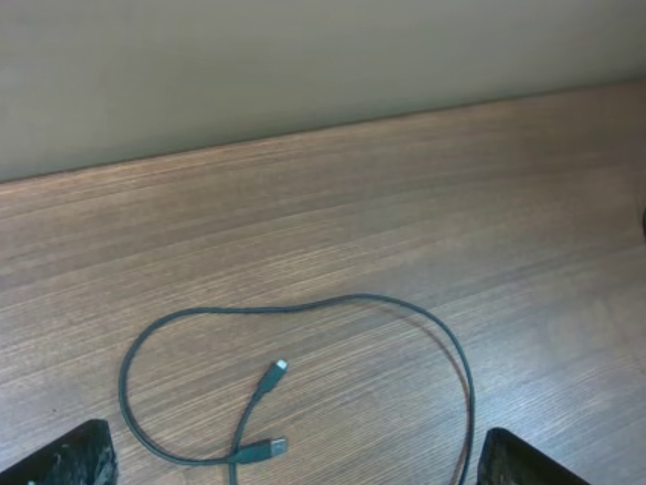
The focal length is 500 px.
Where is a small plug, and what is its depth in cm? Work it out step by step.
Position in the image: (253, 453)
Edges: (229, 457), (286, 446)
Apparent size = √((286 - 229)² + (457 - 446)²) = 58 px
Real size ≈ 4.4 cm
Distance = focal length × real size / apparent size = 500 × 4.4 / 58 = 37.9 cm
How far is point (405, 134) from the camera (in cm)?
58.5
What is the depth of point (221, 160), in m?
0.499
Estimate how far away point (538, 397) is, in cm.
47.4
